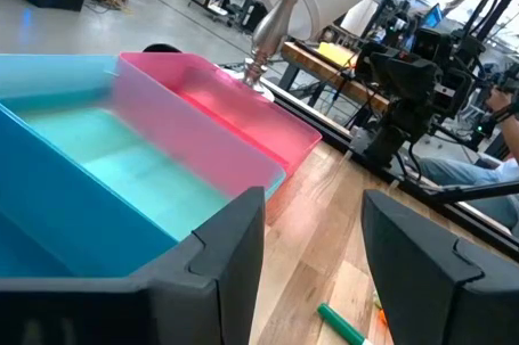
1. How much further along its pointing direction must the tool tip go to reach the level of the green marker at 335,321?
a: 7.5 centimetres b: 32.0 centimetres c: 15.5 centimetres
c: 15.5 centimetres
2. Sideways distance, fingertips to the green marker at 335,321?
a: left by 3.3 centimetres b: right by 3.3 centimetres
b: right by 3.3 centimetres
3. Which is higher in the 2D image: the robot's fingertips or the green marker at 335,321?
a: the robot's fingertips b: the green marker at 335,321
a: the robot's fingertips
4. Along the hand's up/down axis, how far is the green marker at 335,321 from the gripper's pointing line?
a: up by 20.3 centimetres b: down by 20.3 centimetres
b: down by 20.3 centimetres
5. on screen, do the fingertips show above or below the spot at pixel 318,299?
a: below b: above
b: above
